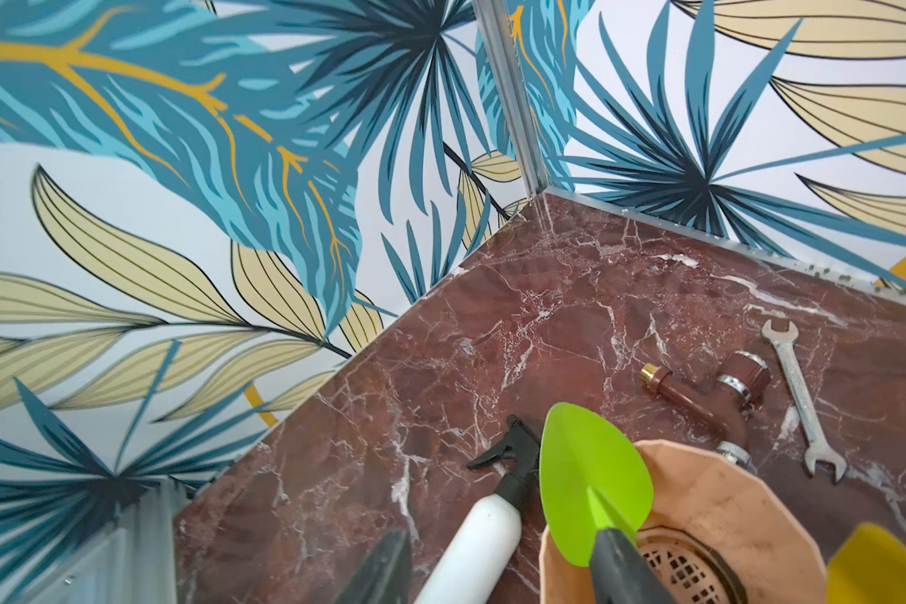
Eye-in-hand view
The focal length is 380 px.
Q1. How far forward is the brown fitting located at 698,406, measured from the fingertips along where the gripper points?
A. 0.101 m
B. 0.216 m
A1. B.

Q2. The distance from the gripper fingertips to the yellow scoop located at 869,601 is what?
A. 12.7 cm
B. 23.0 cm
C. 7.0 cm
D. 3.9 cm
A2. A.

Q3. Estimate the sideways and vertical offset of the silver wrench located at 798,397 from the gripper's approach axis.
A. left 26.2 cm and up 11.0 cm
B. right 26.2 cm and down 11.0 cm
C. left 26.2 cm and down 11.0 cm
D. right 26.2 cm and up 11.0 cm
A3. B.

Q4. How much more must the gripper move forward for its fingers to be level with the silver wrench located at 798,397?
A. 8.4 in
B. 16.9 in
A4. A.

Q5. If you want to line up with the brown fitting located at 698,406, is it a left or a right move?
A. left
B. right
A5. B.

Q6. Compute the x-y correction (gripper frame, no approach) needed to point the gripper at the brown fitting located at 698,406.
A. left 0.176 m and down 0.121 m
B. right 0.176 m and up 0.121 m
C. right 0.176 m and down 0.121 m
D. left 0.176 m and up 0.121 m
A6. C.

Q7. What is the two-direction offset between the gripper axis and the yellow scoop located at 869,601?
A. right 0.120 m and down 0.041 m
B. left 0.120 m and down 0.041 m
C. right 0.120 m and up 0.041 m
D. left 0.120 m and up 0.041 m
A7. A.

